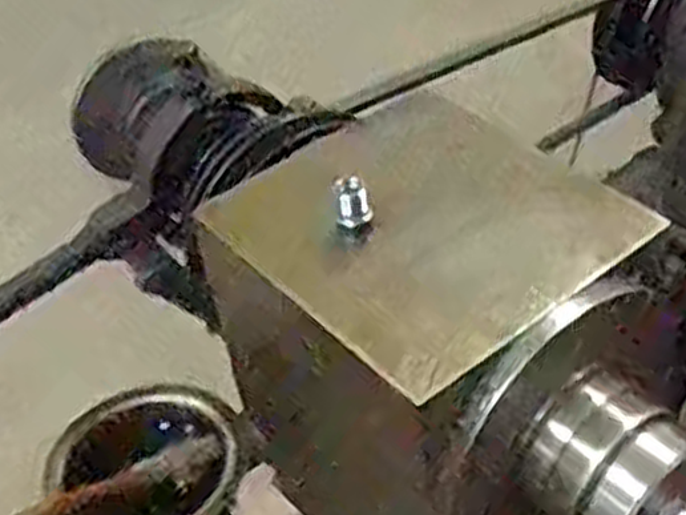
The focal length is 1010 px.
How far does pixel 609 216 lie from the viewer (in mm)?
466

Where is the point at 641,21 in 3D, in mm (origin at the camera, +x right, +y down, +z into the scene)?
(221, -174, 733)

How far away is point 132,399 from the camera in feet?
2.445

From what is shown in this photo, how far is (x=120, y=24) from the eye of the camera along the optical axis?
849 millimetres

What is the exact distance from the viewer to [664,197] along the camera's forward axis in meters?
0.646

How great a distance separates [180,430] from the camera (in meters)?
0.729

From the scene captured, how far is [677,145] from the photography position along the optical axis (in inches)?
25.71

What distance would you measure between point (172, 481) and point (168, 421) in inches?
1.76

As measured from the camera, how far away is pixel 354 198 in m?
0.458

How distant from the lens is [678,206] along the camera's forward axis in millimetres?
646

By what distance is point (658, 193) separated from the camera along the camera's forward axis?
2.131 feet

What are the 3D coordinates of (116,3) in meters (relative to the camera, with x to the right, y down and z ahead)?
(-0.180, -0.202, 0.803)

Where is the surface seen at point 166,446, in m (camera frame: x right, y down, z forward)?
(-0.123, 0.132, 0.721)
